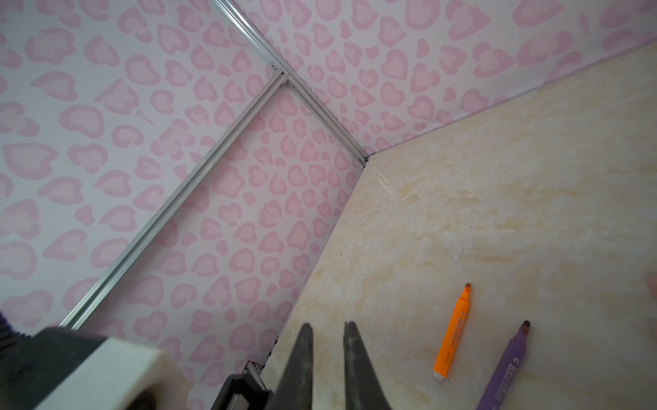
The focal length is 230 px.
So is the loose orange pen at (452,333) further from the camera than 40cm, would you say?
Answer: no
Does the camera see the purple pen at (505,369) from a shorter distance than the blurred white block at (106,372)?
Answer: no
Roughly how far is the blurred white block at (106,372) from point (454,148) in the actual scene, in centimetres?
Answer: 60.3
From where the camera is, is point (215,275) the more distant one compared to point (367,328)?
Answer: yes
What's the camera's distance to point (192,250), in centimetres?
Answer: 59.5
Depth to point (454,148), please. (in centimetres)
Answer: 52.4
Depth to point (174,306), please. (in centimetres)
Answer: 56.5
